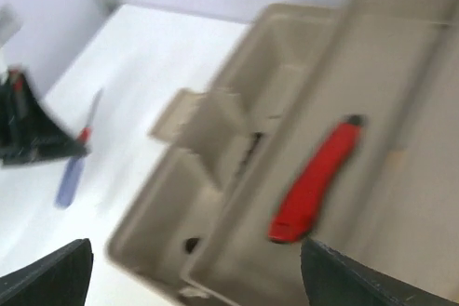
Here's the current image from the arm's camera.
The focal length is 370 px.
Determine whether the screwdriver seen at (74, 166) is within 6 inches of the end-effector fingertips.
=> no
